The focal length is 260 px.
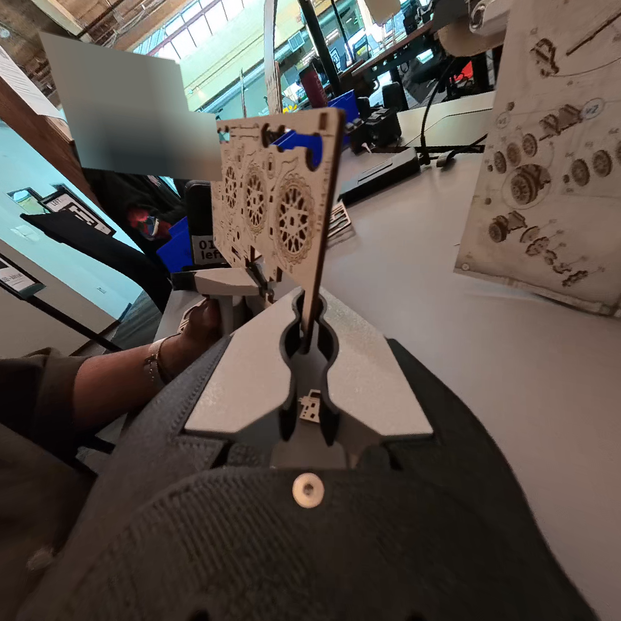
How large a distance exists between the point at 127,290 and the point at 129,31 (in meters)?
4.275

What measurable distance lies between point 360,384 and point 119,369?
1.148ft

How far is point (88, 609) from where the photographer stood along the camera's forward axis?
0.037 m

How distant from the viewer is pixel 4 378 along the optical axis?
286mm

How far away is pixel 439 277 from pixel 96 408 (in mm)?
416

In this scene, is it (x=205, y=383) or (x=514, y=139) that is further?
(x=514, y=139)

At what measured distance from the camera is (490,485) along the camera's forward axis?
54 millimetres

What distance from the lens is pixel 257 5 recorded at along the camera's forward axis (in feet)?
14.865

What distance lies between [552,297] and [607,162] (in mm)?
73

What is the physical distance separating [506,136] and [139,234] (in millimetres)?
1175

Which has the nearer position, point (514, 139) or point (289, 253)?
point (289, 253)

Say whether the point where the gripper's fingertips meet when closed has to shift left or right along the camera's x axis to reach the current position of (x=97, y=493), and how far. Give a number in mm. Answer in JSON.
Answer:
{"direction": "left", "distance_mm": 43}

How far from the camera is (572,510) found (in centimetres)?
10.6

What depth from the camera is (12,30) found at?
11.460 feet

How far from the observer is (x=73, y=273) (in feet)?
11.782

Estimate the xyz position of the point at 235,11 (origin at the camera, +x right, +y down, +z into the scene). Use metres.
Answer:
(-1.311, -5.221, 4.544)

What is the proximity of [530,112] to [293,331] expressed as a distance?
0.175m

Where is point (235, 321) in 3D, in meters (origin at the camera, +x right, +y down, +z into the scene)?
(-0.066, 0.010, 0.229)

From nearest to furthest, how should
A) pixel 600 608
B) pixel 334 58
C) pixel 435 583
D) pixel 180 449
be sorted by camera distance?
pixel 435 583
pixel 180 449
pixel 600 608
pixel 334 58

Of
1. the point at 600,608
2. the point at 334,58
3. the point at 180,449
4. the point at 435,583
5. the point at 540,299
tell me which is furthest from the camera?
the point at 334,58

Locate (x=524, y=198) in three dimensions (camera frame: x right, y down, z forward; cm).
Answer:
(12.9, -6.7, 15.7)

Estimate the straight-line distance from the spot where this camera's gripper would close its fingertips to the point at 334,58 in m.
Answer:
5.725

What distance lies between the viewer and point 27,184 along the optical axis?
3.797 metres

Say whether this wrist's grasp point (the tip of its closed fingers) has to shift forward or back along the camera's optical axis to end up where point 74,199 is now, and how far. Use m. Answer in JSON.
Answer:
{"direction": "forward", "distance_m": 1.334}

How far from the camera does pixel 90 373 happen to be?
324mm

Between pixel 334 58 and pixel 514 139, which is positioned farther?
pixel 334 58

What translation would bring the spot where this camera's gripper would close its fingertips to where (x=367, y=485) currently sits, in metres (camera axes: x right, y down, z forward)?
(0.011, 0.048, -0.102)
